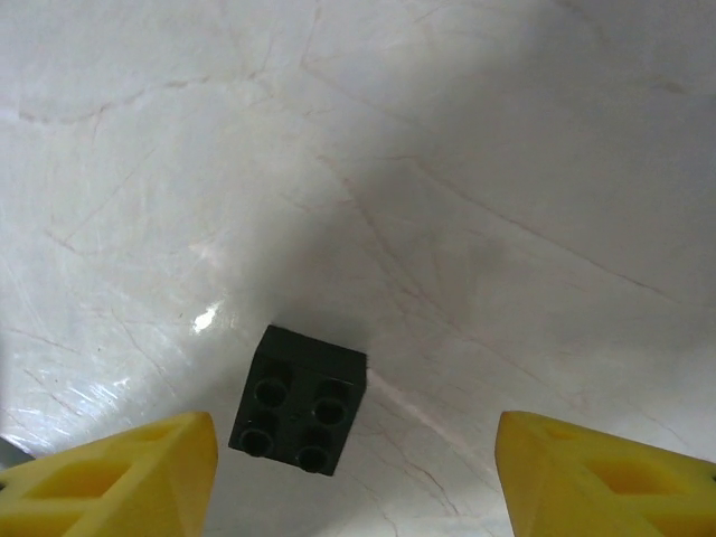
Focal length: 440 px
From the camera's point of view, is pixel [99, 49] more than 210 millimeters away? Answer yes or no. No
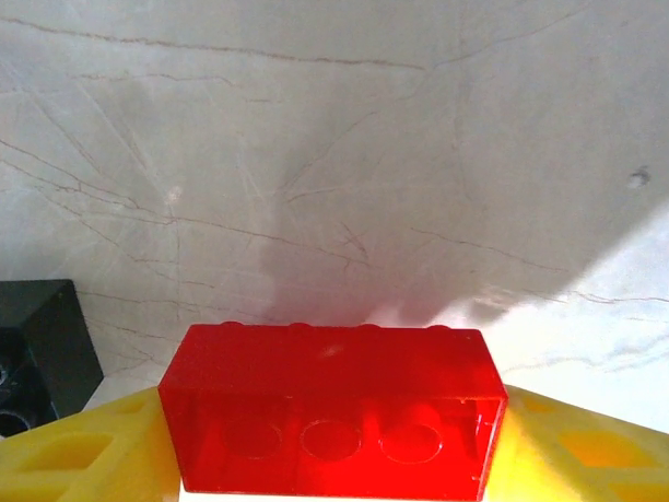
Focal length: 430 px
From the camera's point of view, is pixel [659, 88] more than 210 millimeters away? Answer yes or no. No
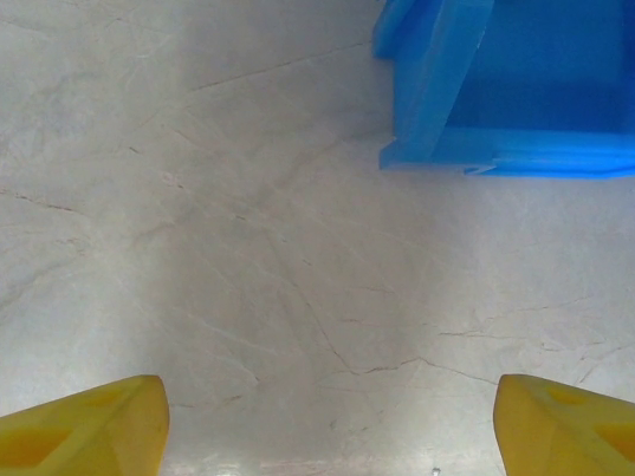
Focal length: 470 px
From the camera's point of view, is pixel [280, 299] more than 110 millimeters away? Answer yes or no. Yes
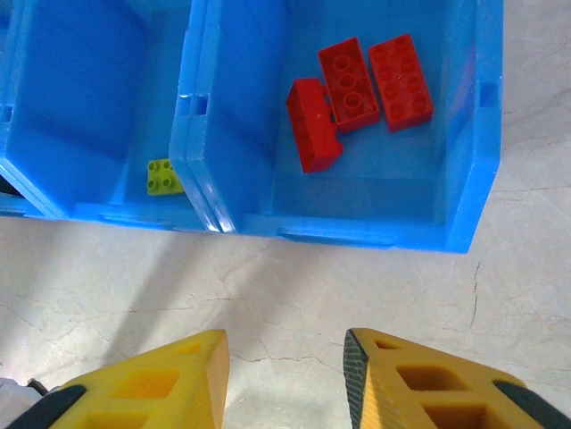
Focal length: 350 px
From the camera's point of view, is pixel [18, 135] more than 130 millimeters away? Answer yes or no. Yes
